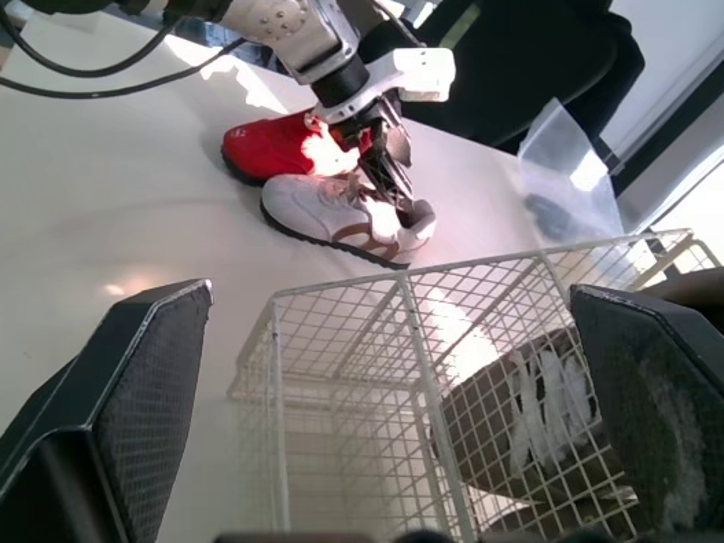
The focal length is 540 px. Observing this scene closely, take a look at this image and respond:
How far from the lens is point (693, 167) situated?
1063mm

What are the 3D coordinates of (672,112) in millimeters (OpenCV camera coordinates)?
(592, -305, 1022)

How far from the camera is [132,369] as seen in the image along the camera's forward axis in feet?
0.221

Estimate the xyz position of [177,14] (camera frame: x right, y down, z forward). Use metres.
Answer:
(-0.122, -0.171, 0.354)

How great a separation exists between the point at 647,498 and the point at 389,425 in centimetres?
33.3

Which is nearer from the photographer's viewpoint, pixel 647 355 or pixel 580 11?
pixel 647 355

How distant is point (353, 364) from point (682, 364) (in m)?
0.323

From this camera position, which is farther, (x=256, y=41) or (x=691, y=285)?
(x=256, y=41)

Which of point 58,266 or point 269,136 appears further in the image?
point 269,136

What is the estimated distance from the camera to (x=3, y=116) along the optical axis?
42.1 cm

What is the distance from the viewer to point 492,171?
759mm

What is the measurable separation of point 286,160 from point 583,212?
428 millimetres

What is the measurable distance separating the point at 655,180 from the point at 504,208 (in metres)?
0.559

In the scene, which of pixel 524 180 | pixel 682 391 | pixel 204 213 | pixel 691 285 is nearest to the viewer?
pixel 682 391

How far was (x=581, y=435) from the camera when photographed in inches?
10.18

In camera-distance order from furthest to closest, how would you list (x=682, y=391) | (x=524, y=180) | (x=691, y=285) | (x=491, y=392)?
(x=524, y=180) → (x=491, y=392) → (x=691, y=285) → (x=682, y=391)

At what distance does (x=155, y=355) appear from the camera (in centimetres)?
7.5

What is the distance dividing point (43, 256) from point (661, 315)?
0.389 meters

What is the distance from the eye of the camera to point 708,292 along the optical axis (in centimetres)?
21.0

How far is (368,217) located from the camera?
0.478 metres

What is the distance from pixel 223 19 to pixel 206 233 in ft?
0.538

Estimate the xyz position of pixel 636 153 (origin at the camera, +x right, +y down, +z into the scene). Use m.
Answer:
(0.545, -0.236, 1.065)

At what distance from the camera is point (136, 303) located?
78 millimetres
